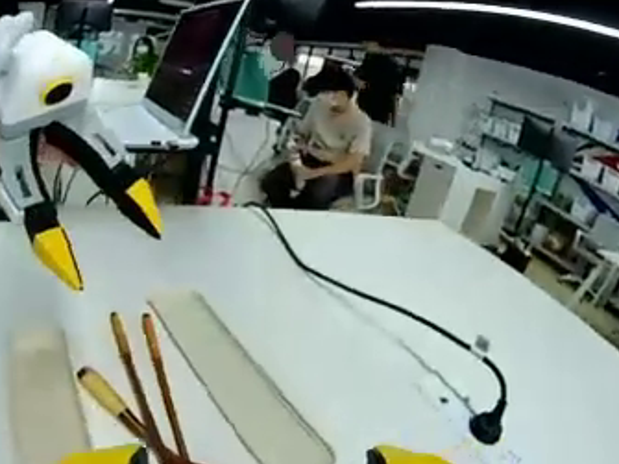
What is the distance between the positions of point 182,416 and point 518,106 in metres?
5.318

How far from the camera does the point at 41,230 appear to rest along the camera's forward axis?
0.741ft

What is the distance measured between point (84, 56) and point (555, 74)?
5.352 meters

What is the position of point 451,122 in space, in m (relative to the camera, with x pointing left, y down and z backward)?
(-1.984, -1.527, -5.034)

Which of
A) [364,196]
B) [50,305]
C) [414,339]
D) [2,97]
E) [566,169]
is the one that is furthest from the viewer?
[566,169]

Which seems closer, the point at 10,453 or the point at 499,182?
the point at 10,453

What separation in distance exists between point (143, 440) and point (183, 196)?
0.622 meters

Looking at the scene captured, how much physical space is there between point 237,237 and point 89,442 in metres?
0.396

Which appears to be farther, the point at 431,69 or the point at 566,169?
the point at 431,69

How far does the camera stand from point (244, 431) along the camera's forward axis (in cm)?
25.8

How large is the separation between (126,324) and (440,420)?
31.0 cm

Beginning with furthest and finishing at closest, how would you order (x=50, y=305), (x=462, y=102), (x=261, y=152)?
(x=462, y=102), (x=261, y=152), (x=50, y=305)

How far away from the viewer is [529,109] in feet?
14.045

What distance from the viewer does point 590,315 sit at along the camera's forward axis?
2.935 metres

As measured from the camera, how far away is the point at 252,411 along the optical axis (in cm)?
27.9

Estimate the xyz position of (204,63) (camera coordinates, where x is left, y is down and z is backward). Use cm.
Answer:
(15.4, -26.4, -55.1)

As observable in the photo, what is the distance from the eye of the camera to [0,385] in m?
0.209

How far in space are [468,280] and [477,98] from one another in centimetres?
493.7

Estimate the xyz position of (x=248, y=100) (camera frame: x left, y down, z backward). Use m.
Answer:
(0.267, -0.613, -1.730)

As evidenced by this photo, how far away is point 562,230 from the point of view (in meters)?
3.868

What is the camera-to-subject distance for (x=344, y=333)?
41.8 cm

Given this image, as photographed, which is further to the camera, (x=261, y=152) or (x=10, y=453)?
(x=261, y=152)

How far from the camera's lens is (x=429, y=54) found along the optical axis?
16.906ft
